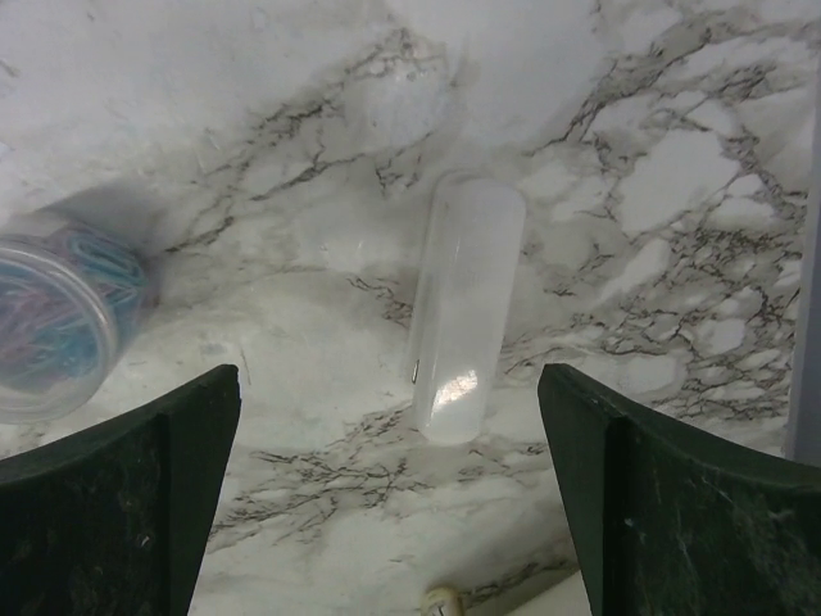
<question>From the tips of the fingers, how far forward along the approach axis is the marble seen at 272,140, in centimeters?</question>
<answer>approx. 9.2 centimeters</answer>
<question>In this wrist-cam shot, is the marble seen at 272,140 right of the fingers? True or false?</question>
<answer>false</answer>
